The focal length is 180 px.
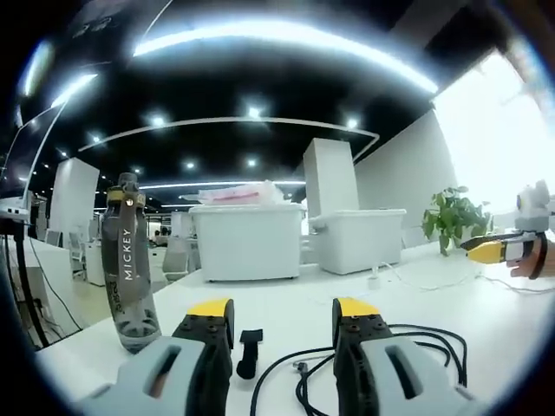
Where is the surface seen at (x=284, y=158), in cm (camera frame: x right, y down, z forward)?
(2.1, -125.0, 421.8)

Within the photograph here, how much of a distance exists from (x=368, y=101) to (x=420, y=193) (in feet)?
5.536

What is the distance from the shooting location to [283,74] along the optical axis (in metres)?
1.953

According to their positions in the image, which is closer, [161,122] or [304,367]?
[304,367]

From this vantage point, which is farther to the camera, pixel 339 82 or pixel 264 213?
pixel 339 82

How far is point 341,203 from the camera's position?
296.2 centimetres

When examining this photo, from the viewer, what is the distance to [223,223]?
24.11 inches

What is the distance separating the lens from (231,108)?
2.538 meters

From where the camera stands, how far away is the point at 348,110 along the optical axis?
2589 mm

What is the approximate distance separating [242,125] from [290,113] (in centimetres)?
88.9

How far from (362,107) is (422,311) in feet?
10.173

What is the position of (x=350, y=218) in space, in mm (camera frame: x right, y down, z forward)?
(248, 29, 649)

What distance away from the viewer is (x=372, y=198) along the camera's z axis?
12.284ft

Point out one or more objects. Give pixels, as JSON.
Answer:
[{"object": "loose black data cable", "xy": [435, 346]}, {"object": "white counter", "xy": [486, 321]}]

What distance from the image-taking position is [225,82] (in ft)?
6.580

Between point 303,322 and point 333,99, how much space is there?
292.9 centimetres

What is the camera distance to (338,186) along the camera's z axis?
300.7 cm

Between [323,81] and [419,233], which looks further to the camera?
[323,81]
